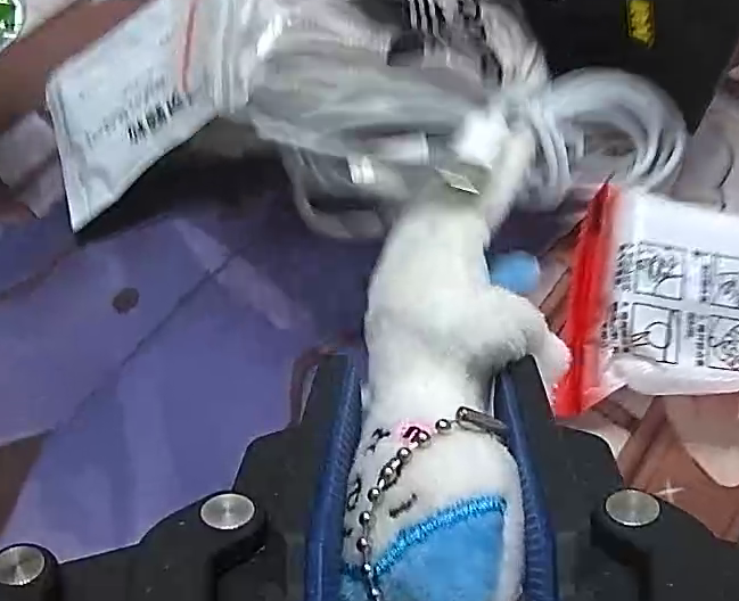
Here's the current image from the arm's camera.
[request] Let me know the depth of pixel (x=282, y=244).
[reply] The camera is 7.8 inches from pixel (x=282, y=244).
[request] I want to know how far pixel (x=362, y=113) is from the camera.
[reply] It's about 6.1 inches away.
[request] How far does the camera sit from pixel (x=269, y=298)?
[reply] The camera is 7.5 inches from pixel (x=269, y=298).
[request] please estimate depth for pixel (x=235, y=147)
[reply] I'd estimate 8.4 inches.
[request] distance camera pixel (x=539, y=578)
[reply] Close to 3.1 inches.
